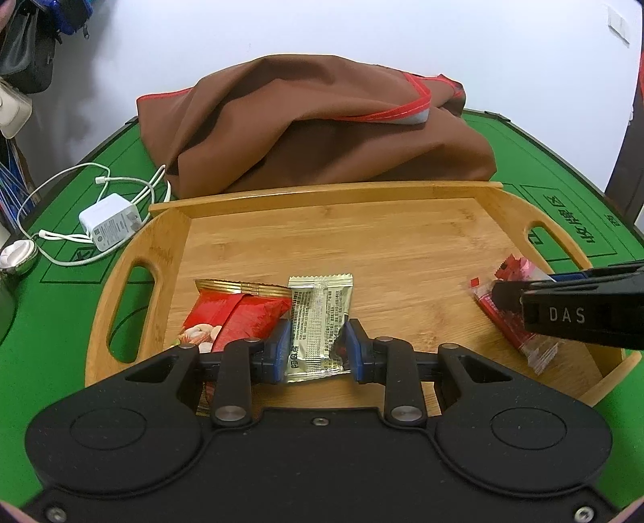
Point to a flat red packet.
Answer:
(519, 334)

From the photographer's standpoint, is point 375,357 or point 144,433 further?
point 375,357

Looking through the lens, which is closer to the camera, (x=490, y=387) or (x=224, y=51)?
(x=490, y=387)

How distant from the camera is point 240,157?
0.794ft

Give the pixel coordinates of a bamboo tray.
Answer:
[322, 192]

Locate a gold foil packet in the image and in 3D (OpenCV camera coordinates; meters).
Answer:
[320, 314], at (0.000, 0.033, 0.161)

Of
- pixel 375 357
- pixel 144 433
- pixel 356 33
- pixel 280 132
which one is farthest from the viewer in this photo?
pixel 356 33

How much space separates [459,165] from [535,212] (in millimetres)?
96

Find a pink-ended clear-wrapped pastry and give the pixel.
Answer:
[519,272]

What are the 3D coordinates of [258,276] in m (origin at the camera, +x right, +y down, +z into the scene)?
(-0.045, 0.016, 0.212)

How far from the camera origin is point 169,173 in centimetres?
25.7

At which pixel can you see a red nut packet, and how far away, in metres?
[238, 318], 0.145 metres

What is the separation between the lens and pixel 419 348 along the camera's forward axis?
0.169 meters

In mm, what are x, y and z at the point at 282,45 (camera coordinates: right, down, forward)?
(-88, -480, 567)

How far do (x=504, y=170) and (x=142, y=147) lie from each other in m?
0.624

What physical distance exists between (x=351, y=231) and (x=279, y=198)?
73 millimetres

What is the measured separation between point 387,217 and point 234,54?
588 mm

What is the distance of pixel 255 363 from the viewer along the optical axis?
0.099 metres

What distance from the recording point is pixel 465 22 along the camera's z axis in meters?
0.522

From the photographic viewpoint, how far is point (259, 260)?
0.225 metres

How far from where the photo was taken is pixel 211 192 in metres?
0.263

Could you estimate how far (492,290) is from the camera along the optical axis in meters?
0.178
